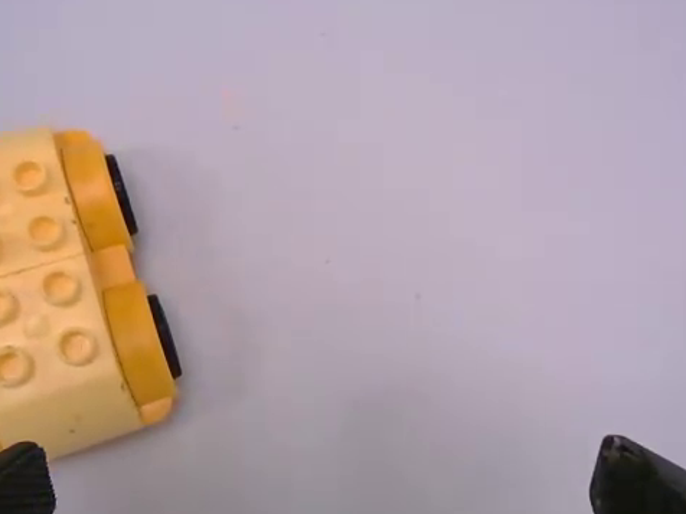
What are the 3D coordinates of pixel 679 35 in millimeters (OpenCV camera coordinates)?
(158, -105, 273)

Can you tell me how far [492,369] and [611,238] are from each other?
0.254 feet

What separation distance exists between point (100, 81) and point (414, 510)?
0.184m

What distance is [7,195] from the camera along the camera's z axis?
14.3cm

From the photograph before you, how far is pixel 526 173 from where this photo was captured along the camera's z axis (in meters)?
0.231

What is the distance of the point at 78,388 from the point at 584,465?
0.556 ft

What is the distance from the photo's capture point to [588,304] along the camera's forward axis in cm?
22.0

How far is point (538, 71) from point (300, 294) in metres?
0.145

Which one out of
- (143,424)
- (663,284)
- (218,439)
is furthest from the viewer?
(663,284)

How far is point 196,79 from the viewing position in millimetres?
209

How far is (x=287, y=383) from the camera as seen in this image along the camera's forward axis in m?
0.186

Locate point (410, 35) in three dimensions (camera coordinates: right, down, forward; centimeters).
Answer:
(2.8, -9.2, 23.6)

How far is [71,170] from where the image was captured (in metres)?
0.157

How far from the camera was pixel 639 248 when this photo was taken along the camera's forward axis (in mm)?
233

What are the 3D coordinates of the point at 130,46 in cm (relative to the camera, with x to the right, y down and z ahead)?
(-7.9, -7.8, 20.6)

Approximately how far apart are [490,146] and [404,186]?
4.3 cm

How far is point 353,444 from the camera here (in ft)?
0.608

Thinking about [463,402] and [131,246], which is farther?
[463,402]

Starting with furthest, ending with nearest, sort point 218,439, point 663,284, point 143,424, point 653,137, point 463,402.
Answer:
point 653,137
point 663,284
point 463,402
point 218,439
point 143,424

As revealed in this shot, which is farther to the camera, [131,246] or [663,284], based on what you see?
[663,284]

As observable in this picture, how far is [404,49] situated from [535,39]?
62 mm

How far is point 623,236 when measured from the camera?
23.3 centimetres

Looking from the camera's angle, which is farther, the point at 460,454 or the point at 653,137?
the point at 653,137
